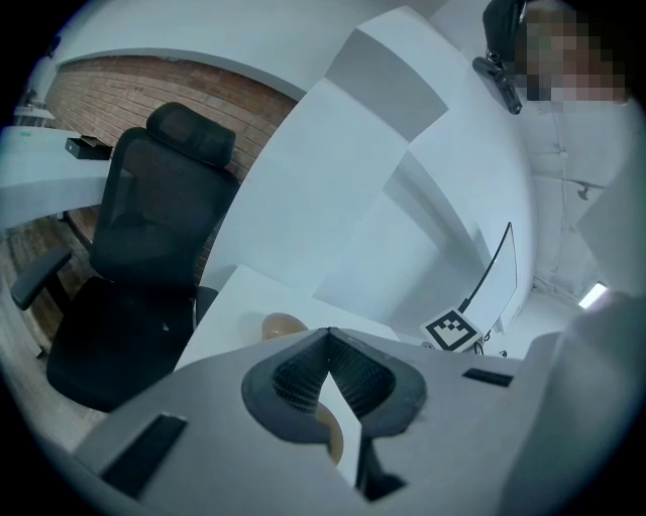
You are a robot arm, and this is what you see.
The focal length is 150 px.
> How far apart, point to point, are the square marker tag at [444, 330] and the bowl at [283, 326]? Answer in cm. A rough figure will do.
approx. 31 centimetres
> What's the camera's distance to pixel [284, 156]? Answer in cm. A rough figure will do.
approx. 42 centimetres
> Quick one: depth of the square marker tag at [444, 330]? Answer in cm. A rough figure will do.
approx. 16 centimetres
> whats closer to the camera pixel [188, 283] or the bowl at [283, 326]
the bowl at [283, 326]
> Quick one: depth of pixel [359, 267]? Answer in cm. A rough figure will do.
approx. 81 centimetres
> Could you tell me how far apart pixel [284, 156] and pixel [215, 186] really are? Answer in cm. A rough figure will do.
approx. 29 centimetres
